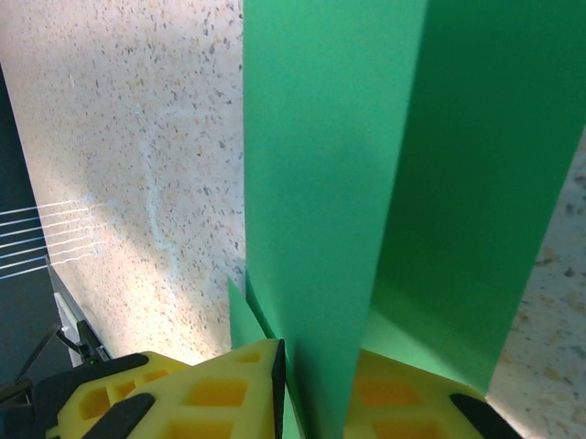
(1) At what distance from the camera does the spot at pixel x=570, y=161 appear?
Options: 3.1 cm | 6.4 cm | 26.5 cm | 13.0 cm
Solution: 6.4 cm
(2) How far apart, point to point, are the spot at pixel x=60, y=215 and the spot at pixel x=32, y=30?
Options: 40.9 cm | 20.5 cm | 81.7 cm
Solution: 20.5 cm
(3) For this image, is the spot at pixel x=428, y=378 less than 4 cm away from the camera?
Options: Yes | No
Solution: No
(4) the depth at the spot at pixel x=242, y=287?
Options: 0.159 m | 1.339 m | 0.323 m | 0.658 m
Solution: 0.159 m
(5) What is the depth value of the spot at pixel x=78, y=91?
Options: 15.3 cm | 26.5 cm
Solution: 26.5 cm
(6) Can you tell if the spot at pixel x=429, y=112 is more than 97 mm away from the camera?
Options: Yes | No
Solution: No
